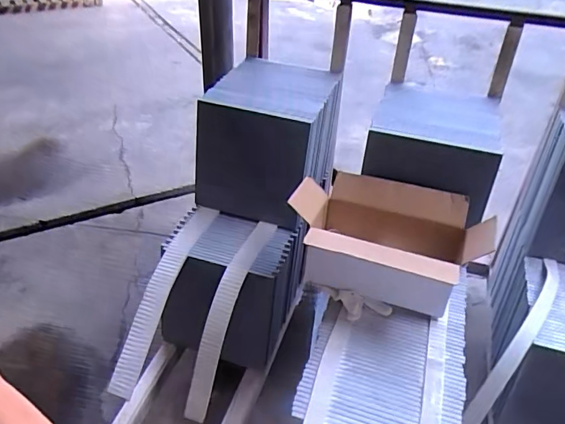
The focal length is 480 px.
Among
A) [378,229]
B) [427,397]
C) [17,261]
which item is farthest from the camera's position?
[17,261]

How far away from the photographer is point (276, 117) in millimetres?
1185

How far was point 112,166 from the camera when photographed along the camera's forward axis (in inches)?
98.76

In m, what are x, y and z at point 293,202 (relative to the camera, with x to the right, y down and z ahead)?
(0.027, -0.022, 1.135)

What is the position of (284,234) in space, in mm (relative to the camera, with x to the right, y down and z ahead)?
(7, 61, 1278)

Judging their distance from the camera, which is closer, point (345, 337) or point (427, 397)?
point (427, 397)

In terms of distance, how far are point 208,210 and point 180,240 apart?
124 mm

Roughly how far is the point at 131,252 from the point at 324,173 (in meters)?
0.92

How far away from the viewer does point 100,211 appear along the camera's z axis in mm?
2169

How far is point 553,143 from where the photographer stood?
1.25 meters

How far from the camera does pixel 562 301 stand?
3.712 feet

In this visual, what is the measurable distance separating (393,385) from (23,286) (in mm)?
1492

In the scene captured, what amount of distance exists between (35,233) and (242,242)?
4.050 feet

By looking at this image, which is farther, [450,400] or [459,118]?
[459,118]

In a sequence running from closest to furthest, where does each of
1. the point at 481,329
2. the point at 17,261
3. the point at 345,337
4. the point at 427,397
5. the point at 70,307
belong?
the point at 427,397 → the point at 345,337 → the point at 481,329 → the point at 70,307 → the point at 17,261

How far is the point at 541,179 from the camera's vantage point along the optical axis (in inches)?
52.43

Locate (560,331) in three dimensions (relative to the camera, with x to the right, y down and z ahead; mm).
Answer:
(623, 268, 1064)

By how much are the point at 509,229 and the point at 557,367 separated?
506mm

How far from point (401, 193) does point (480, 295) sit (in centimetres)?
90.8

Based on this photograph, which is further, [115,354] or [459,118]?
[115,354]

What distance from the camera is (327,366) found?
0.97 m

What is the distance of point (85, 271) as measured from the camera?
186.5cm

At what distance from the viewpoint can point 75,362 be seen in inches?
60.41
